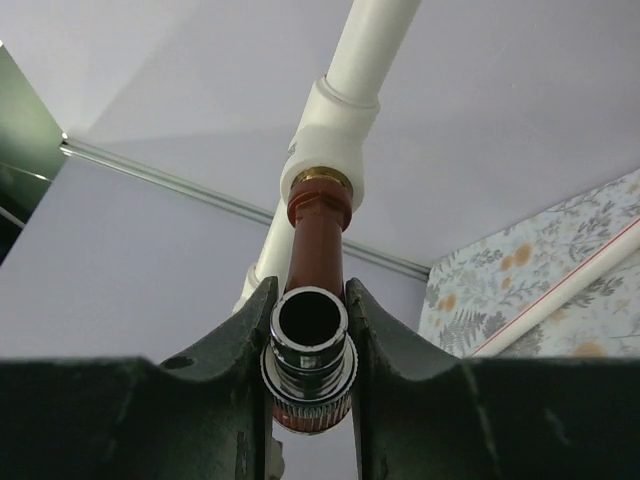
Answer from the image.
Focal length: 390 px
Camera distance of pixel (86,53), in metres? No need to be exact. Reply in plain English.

Seen from the camera, pixel (86,53) lies at a depth of 0.61 m.

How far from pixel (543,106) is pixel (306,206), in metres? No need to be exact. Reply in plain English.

From pixel (306,206) to pixel (543,106) it is 0.42 m.

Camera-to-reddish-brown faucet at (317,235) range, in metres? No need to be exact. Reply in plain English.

The depth at the reddish-brown faucet at (317,235) is 0.14 m.

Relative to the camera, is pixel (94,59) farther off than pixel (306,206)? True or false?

True

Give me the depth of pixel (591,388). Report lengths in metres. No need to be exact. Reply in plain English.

From the viewpoint of this photo, pixel (591,388) is 0.03 m away.

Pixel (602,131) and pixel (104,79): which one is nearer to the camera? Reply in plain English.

Measured from the camera, the closer of pixel (602,131) and pixel (104,79) is pixel (602,131).

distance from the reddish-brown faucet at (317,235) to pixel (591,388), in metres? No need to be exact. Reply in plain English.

The distance separating the reddish-brown faucet at (317,235) and pixel (591,388) is roughly 0.11 m.

